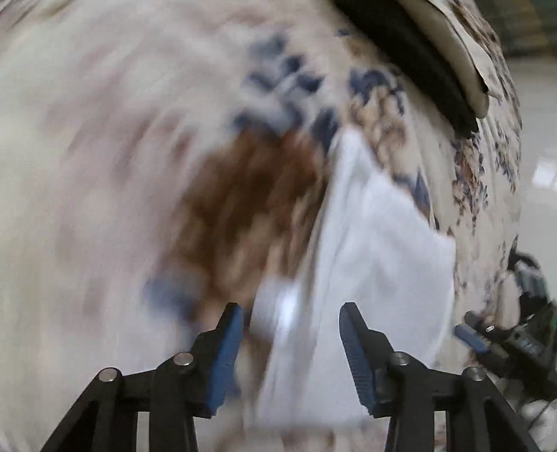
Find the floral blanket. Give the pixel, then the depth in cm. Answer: (73,163), 9.8 centimetres
